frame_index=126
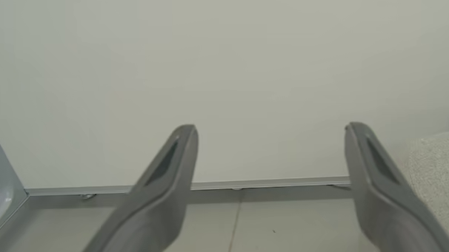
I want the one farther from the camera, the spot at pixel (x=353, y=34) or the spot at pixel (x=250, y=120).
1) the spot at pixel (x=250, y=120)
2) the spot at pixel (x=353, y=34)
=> 1
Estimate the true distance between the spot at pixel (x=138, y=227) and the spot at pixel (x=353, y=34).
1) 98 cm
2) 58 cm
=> 2
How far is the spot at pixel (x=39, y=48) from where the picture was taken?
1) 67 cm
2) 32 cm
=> 1
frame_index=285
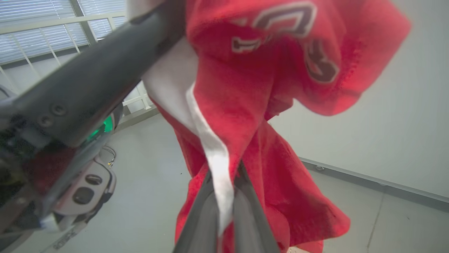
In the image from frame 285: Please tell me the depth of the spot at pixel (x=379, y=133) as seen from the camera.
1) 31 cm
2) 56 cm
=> 2
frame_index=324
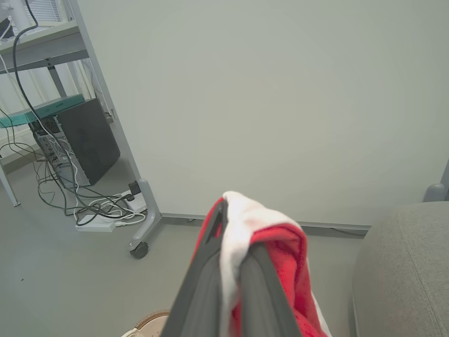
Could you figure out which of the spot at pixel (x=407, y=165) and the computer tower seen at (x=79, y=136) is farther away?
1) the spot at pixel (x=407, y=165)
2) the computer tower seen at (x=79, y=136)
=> 2
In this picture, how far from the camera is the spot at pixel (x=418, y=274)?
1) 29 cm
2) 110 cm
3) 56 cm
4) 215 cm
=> 1
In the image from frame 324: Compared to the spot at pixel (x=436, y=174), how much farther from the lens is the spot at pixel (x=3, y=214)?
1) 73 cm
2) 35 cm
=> 1
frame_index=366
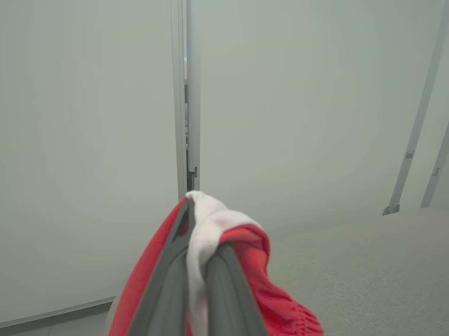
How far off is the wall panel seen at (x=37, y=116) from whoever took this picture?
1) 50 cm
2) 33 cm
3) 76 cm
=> 1
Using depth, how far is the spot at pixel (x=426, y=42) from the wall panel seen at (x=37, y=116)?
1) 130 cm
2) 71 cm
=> 1
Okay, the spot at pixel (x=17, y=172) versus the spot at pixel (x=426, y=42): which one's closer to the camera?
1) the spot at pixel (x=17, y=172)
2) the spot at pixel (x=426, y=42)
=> 1
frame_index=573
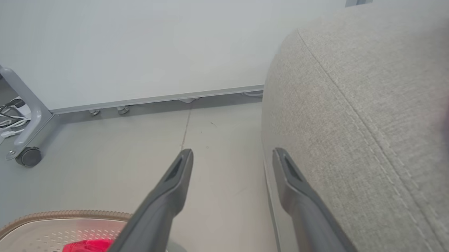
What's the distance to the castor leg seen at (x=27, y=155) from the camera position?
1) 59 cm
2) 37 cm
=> 1
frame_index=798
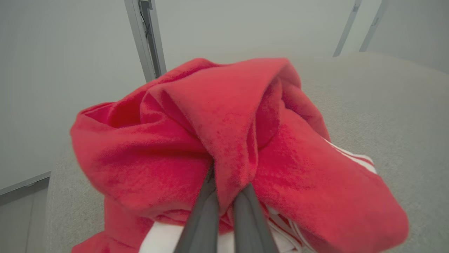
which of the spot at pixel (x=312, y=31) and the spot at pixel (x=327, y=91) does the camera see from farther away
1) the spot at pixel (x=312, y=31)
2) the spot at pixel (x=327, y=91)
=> 1
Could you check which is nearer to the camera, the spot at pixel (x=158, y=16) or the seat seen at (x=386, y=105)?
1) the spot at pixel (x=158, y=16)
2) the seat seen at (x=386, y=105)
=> 2
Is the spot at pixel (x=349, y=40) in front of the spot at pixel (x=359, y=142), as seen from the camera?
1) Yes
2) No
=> 2
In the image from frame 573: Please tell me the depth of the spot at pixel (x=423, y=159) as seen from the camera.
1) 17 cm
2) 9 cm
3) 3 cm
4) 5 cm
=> 2
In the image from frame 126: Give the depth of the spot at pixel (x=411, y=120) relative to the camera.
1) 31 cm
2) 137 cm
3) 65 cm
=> 3
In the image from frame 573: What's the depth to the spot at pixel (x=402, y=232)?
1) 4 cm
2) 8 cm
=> 2
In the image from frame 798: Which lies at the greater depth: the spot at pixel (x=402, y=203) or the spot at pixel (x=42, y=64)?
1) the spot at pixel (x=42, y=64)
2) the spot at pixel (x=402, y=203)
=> 1
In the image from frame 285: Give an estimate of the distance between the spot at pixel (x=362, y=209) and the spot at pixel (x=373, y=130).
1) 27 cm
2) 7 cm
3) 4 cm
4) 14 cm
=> 1
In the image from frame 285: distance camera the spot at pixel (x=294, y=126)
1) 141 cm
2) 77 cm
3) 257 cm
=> 2
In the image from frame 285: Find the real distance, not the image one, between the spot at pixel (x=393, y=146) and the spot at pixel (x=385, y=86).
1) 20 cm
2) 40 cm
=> 1
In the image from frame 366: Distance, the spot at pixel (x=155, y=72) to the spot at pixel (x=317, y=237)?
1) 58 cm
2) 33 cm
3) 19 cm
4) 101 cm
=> 1
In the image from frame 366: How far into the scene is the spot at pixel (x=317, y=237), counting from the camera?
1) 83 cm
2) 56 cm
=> 2
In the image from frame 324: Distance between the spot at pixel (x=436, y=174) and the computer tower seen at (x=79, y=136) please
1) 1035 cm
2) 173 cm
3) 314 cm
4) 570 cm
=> 2
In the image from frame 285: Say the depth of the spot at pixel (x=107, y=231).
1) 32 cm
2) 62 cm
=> 2
